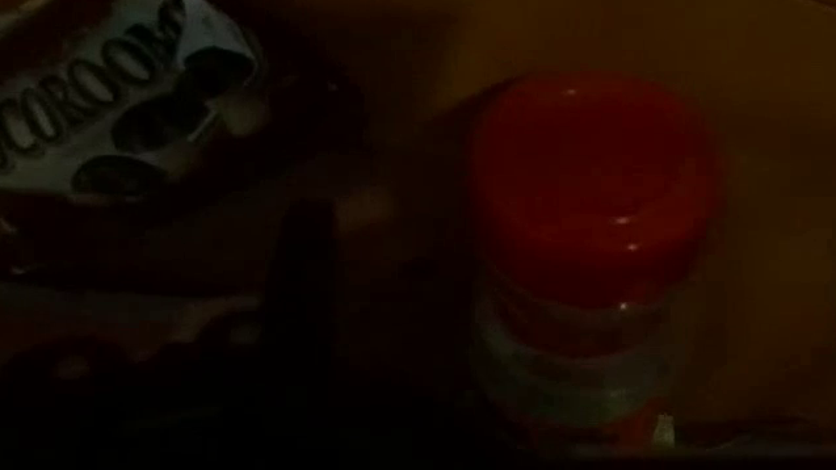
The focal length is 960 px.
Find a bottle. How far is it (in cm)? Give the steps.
Position in the image: (596, 172)
Endpoints: (482, 259), (692, 259)
Span in the image = 692 − 482 = 210 px
True span ≈ 4.1 cm
Depth = focal length × true span ÷ span in the image = 960 × 4.1 ÷ 210 = 18.7 cm
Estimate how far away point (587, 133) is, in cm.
19.6
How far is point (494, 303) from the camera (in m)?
0.205
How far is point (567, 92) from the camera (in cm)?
20.5
